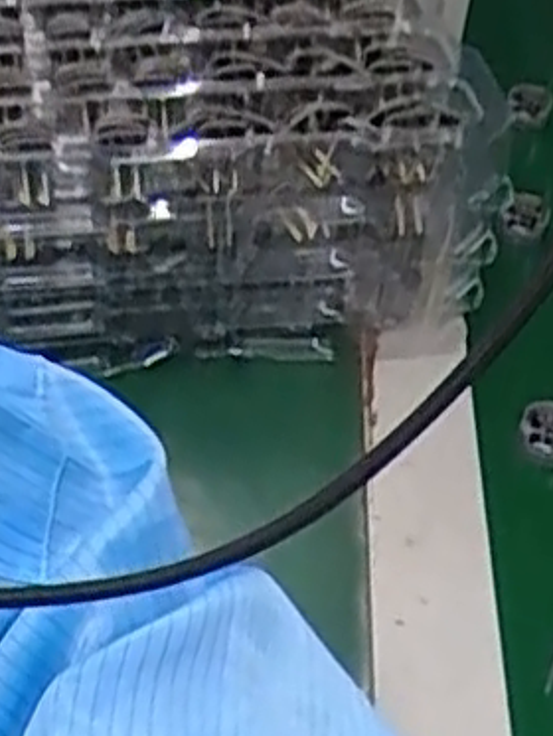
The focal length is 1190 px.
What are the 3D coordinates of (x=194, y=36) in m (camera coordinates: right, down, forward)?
(-0.039, -0.152, 0.576)

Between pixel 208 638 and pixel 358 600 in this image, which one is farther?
pixel 358 600

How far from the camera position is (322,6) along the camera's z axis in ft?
2.003

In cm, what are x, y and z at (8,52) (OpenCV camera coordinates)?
(-12.1, -14.1, 55.2)

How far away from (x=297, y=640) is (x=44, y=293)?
8.51 inches

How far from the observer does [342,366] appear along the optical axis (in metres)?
0.559

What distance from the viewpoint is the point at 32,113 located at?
523 mm

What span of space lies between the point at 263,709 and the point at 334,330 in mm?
237

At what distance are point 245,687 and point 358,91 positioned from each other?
297 mm

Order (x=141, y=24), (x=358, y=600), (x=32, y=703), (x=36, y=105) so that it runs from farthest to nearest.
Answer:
(x=141, y=24) → (x=36, y=105) → (x=358, y=600) → (x=32, y=703)

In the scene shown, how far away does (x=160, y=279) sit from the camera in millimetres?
537

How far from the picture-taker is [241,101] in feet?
1.764

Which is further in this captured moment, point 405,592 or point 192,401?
point 192,401

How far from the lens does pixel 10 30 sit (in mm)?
570

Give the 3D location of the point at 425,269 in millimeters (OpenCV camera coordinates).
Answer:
(68, -44, 562)

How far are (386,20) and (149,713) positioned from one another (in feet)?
1.238

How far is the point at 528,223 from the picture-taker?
0.669 metres

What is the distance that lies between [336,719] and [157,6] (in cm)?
36.2

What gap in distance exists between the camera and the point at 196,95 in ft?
1.784

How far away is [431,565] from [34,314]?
0.207 m

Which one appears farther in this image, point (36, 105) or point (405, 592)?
point (36, 105)

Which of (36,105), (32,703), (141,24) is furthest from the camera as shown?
(141,24)

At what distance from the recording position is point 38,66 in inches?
22.31
